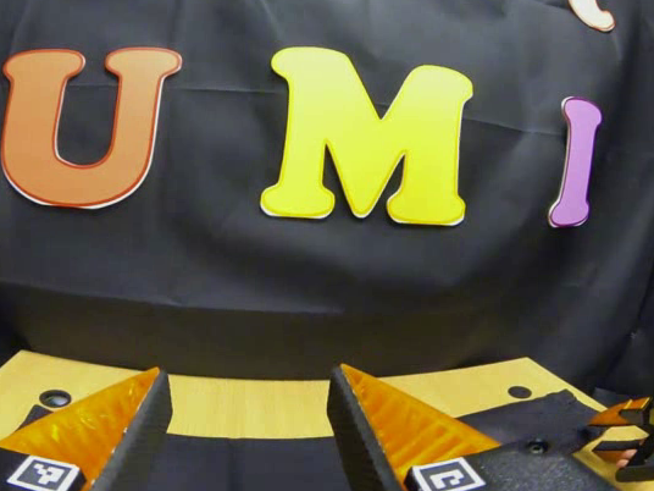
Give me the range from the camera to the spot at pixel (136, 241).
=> approximately 54.4 cm
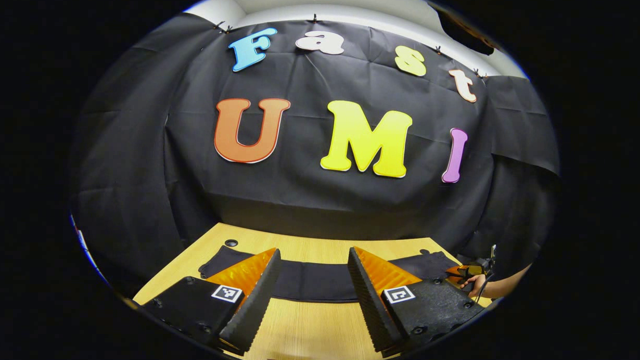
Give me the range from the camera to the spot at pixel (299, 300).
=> approximately 31.5 cm
